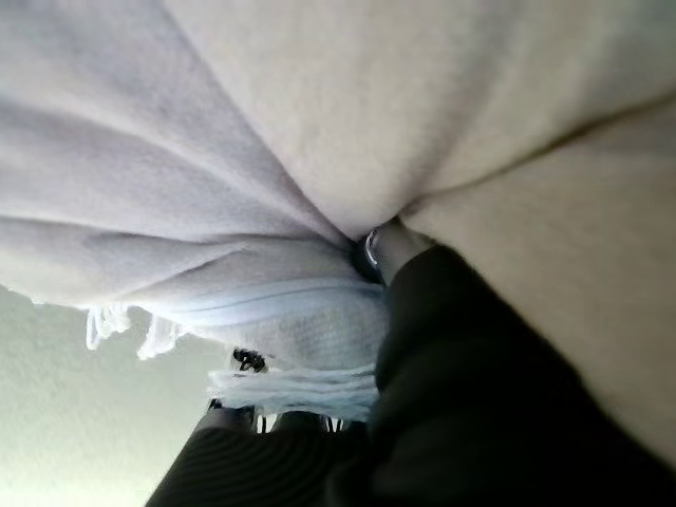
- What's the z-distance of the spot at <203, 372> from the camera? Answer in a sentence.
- The distance from the camera to the spot at <203, 372> is 57 cm.
